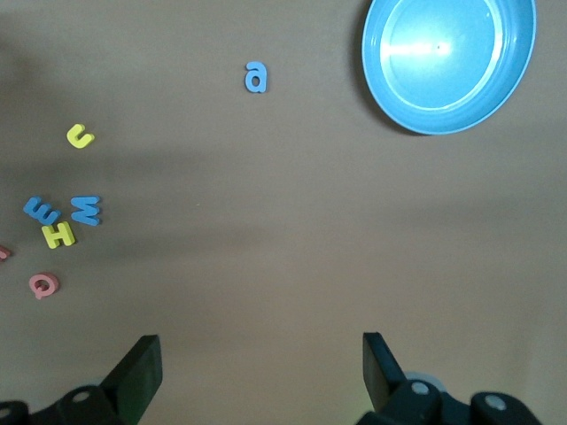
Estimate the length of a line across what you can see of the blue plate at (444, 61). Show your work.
Actual size ≈ 18.9 cm
Edge pixels: (363, 67), (525, 67)
Size in the image = 525 - 363 = 162 px
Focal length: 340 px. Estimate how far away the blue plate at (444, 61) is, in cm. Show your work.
Depth = focal length · actual size / size in the image = 340 · 18.9 / 162 = 39.7 cm
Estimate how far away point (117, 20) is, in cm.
37.2
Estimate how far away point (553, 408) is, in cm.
58.7
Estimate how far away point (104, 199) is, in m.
0.43
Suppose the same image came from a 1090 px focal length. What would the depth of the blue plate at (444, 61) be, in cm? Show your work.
Depth = focal length · actual size / size in the image = 1090 · 18.9 / 162 = 127.2 cm
